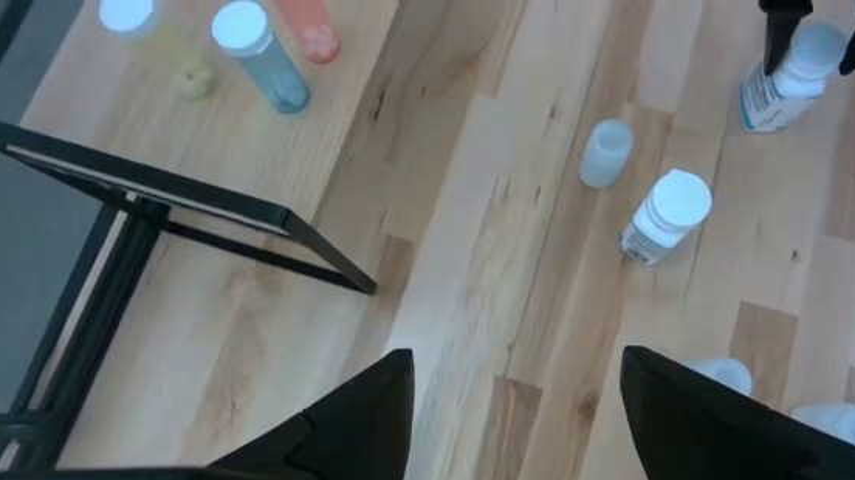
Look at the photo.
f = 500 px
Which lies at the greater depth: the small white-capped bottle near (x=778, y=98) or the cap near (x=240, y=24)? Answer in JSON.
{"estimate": "small white-capped bottle"}
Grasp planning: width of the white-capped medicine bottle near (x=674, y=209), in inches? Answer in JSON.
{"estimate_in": 1.4}
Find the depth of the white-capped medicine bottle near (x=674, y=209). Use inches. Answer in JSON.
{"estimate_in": 13.2}
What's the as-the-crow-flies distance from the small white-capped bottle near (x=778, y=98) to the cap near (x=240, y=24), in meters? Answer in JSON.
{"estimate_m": 0.377}
